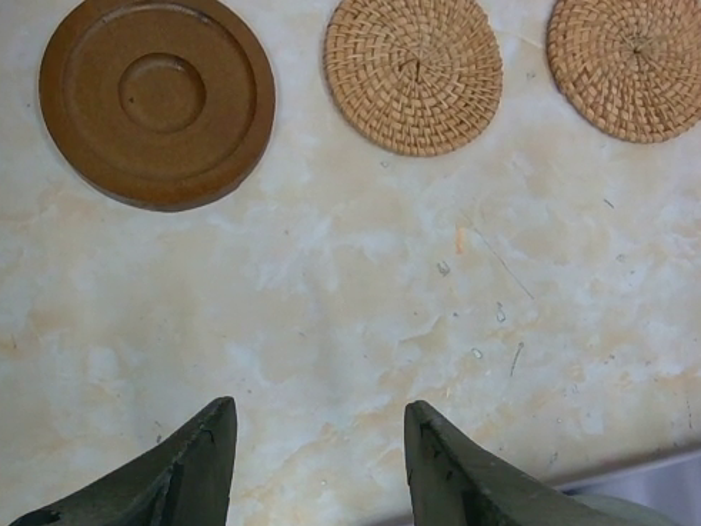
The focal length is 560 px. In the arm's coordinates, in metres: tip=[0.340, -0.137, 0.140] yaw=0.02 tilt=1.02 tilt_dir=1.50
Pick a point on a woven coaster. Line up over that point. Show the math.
Woven coaster: at (413, 67)
Going straight down, the gripper lands at: (290, 419)
Error right in the image: about 0.063 m
Error up in the image: about 0.180 m
Image right, in the arm's axes = (cos(yaw), sin(yaw)) = (cos(0.02), sin(0.02)) = (1.000, 0.020)
Image up, in the arm's axes = (-sin(yaw), cos(yaw)) = (-0.020, 1.000)
Move = error right * image right + error up * image up = 0.063 * (1.000, 0.020) + 0.180 * (-0.020, 1.000) = (0.059, 0.181) m
New position = tip + move = (0.340, -0.137) + (0.059, 0.181) = (0.399, 0.044) m
Length of the move = sqrt(0.059^2 + 0.181^2) = 0.190 m
Lined up before moving (within 0.02 m)? 0.190 >= 0.02, so no
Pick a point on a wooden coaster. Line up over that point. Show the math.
Wooden coaster: at (159, 89)
Going straight down, the gripper lands at: (290, 419)
Error right in the image: about -0.066 m
Error up in the image: about 0.158 m
Image right, in the arm's axes = (cos(yaw), sin(yaw)) = (cos(0.02), sin(0.02)) = (1.000, 0.020)
Image up, in the arm's axes = (-sin(yaw), cos(yaw)) = (-0.020, 1.000)
Move = error right * image right + error up * image up = -0.066 * (1.000, 0.020) + 0.158 * (-0.020, 1.000) = (-0.069, 0.157) m
New position = tip + move = (0.340, -0.137) + (-0.069, 0.157) = (0.271, 0.020) m
Length of the move = sqrt((-0.069)^2 + 0.157^2) = 0.171 m
Lined up before moving (within 0.02 m)? 0.171 >= 0.02, so no
